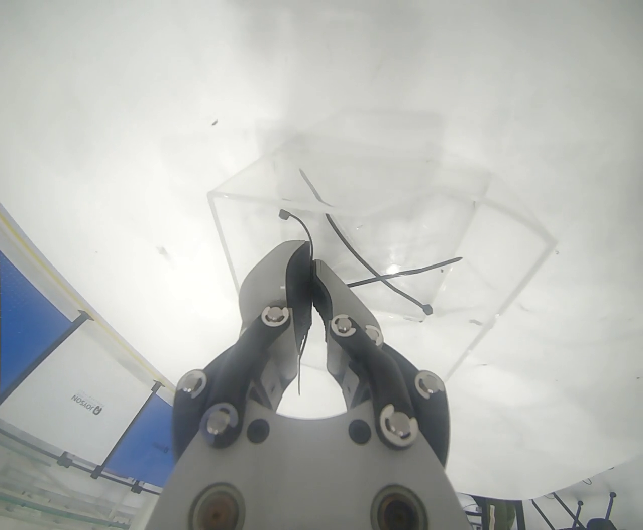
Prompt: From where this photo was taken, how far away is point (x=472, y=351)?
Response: 15.5 cm.

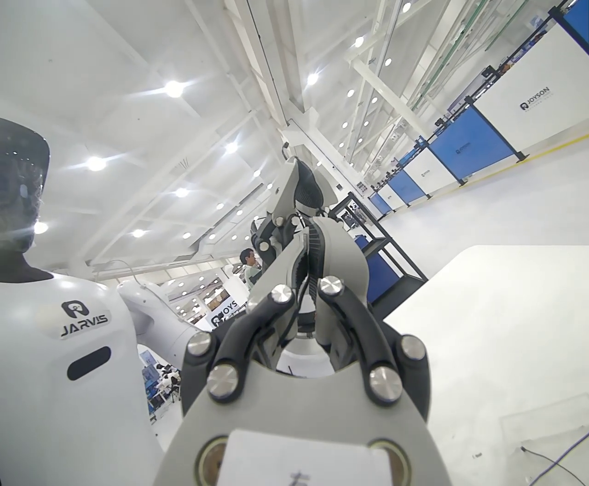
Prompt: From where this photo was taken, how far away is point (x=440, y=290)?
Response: 61.2 cm.

